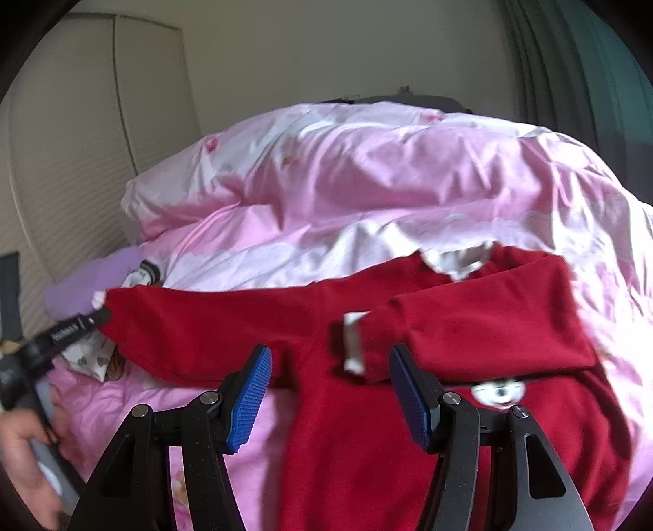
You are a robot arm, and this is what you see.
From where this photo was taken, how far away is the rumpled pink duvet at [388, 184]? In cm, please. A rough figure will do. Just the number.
40
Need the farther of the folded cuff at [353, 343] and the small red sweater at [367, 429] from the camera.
folded cuff
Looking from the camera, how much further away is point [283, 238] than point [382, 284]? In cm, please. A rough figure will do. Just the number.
15
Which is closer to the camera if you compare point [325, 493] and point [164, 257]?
point [325, 493]
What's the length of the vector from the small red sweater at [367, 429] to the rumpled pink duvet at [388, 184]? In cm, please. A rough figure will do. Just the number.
37
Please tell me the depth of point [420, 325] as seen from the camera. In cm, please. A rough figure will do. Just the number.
21
